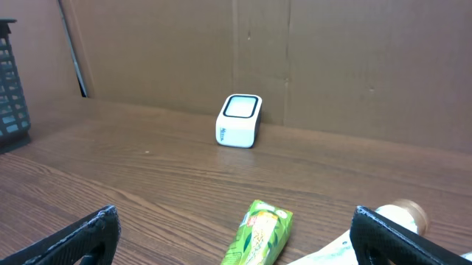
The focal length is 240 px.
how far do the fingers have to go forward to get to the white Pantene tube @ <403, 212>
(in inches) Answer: 5.8 inches
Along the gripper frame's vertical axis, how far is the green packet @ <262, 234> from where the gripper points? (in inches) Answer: 5.6 inches down
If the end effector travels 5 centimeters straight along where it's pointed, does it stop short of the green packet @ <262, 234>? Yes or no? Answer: yes
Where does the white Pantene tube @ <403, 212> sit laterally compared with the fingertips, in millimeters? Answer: 204 millimeters to the right
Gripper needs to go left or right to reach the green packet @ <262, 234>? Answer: right
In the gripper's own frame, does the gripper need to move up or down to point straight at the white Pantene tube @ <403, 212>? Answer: down
